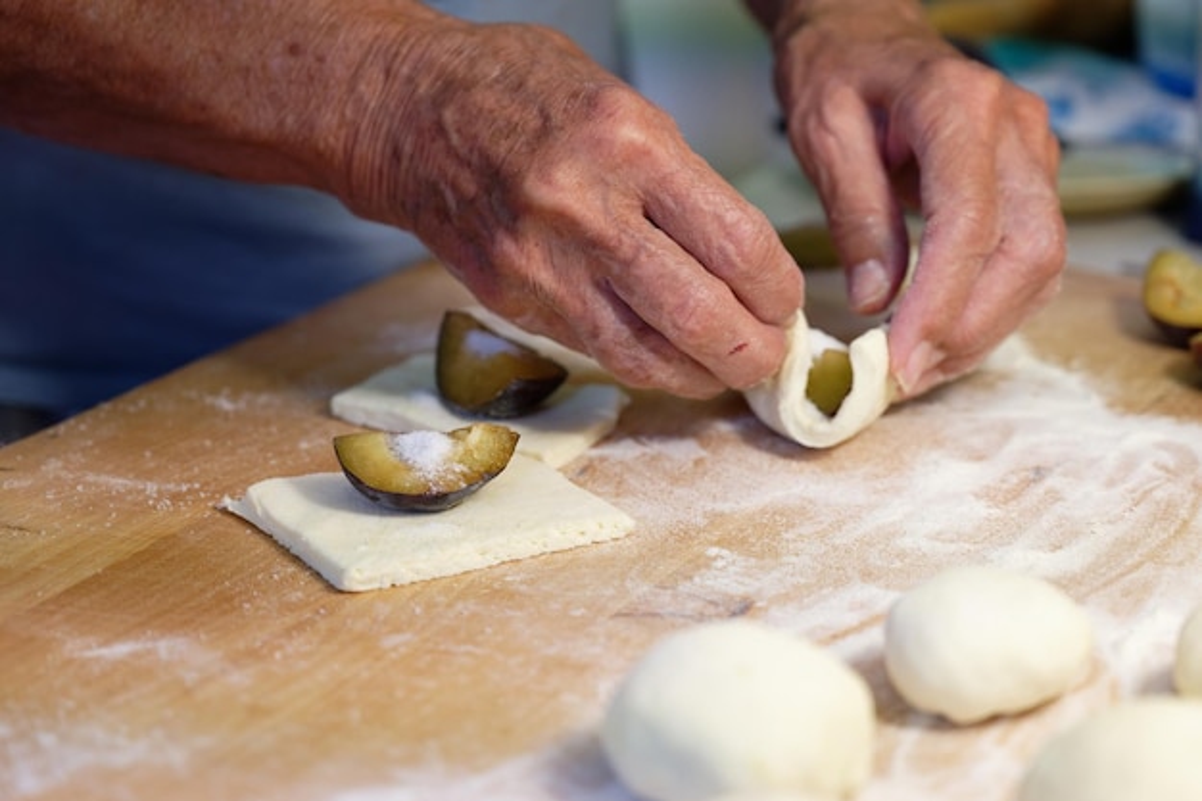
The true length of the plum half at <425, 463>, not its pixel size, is 39 millimeters.
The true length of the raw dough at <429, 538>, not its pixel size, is 91 millimeters.
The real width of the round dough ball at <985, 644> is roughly 41 millimeters.
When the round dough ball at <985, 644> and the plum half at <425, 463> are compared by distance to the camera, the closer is the round dough ball.
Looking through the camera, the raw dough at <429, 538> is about 515 millimeters away.
